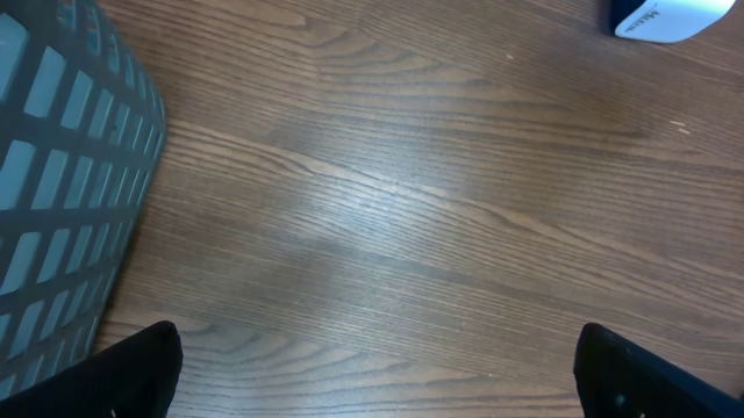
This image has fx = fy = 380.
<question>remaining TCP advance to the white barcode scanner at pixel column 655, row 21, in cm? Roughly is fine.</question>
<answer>34 cm ahead.</answer>
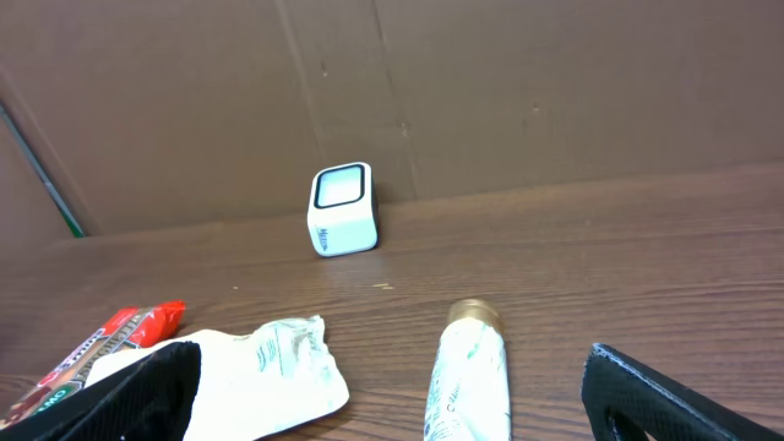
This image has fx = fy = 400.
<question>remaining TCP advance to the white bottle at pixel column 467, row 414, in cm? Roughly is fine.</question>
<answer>10 cm ahead.</answer>
